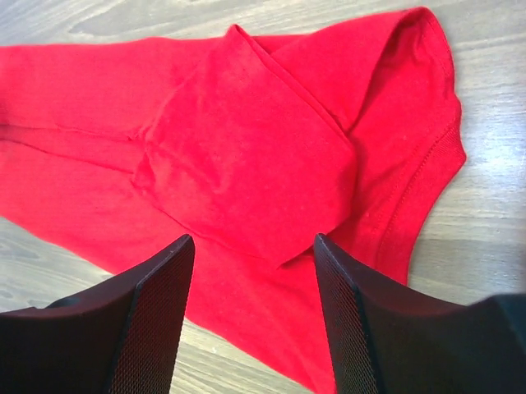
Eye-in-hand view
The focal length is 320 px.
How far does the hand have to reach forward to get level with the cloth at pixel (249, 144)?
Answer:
4.5 inches or so.
